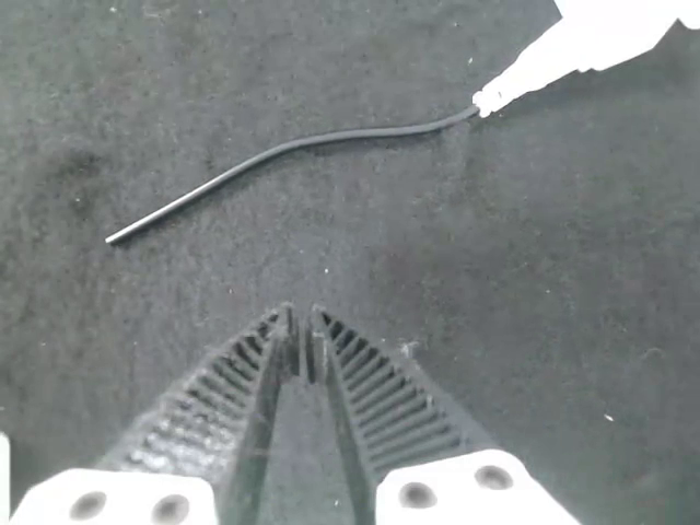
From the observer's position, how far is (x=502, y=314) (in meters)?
0.151

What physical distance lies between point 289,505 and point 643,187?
0.145 m

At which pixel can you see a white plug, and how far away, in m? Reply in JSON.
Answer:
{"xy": [592, 39], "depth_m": 0.152}

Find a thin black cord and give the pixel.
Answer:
(295, 146)

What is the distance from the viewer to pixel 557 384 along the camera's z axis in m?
0.148

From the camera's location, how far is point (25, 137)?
0.561 ft

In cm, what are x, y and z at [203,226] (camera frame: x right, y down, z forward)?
(-4.6, -0.9, 16.2)

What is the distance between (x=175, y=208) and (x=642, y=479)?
163mm

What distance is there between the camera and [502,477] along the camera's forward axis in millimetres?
79

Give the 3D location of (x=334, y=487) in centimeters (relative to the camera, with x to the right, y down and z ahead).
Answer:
(-0.3, 7.0, 15.0)

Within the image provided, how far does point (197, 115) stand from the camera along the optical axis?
0.166 metres

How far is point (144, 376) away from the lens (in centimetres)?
15.9

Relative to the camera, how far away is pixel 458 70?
160 millimetres

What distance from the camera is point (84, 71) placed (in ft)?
0.561

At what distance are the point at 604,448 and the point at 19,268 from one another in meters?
0.193

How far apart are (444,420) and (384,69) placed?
11.6 centimetres
